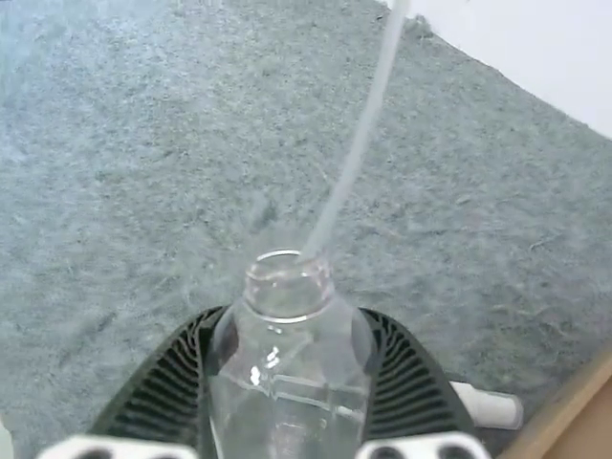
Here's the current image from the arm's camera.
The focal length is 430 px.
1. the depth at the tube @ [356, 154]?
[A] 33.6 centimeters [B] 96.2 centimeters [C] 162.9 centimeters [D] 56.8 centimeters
[A] 33.6 centimeters
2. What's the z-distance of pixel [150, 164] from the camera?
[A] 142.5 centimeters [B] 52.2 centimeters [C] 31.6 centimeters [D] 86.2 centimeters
[C] 31.6 centimeters
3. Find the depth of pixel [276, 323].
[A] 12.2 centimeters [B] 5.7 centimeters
[A] 12.2 centimeters
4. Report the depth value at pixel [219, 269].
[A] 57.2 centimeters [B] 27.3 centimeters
[B] 27.3 centimeters
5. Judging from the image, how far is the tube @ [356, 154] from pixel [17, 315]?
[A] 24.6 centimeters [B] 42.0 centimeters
[A] 24.6 centimeters
